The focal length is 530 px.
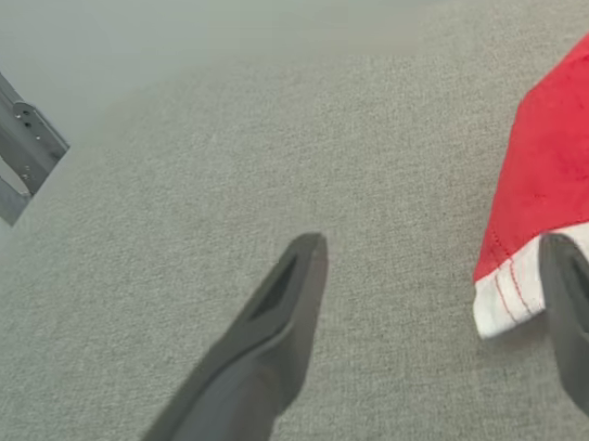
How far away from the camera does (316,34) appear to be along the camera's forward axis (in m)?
0.416

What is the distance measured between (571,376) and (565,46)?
255 mm

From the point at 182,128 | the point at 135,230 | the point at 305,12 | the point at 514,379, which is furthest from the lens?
the point at 305,12

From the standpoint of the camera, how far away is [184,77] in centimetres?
45.4

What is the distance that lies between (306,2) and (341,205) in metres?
0.545

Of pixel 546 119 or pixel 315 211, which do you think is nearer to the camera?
pixel 546 119

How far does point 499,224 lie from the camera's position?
17.2cm

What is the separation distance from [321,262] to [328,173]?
0.176 m

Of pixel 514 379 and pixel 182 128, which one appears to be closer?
pixel 514 379

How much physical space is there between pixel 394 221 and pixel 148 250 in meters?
0.132

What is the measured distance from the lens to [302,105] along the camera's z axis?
1.097 feet

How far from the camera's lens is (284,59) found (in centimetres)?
40.2

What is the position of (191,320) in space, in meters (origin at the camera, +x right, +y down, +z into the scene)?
(-0.043, 0.043, 0.244)

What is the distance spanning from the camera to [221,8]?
0.743 m

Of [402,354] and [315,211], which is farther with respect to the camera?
[315,211]

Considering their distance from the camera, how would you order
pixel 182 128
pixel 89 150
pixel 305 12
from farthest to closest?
pixel 305 12 → pixel 89 150 → pixel 182 128

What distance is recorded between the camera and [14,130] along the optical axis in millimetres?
906

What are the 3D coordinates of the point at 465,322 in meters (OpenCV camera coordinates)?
(0.062, 0.037, 0.185)

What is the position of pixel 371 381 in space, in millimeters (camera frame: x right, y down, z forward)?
(27, 58, 188)

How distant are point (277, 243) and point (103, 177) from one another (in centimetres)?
17.0

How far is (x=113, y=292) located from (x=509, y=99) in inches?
8.66

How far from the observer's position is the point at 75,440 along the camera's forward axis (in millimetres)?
228

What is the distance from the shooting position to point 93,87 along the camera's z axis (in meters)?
0.864
